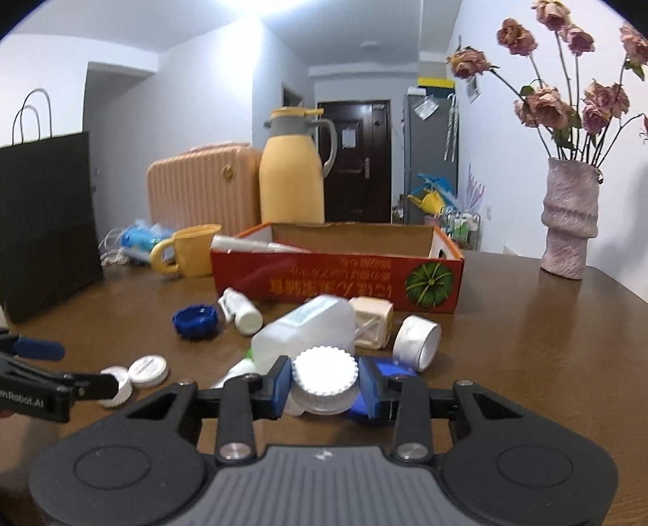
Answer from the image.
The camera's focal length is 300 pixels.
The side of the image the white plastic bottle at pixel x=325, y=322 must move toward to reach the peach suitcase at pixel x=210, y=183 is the left.
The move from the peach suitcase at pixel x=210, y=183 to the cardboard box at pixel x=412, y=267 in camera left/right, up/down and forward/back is 35.6 cm to the right, 21.3 cm down and 26.5 cm back.
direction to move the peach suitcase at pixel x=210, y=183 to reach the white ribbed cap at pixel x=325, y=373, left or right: right
